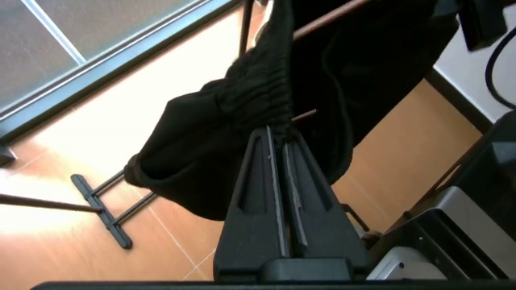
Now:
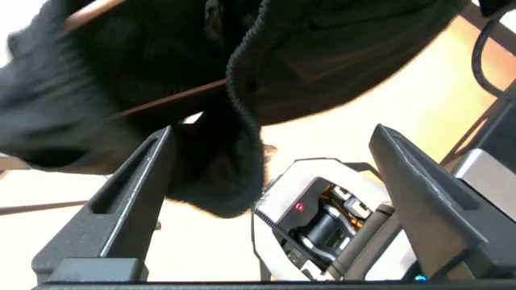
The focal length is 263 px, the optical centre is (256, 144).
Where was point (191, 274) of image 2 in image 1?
out of view
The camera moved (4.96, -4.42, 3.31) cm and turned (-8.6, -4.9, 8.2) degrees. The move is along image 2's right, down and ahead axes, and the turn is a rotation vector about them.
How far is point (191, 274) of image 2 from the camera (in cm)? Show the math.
Same point in image 1: out of view, so can't triangulate
Estimated depth ~ 111.2 cm
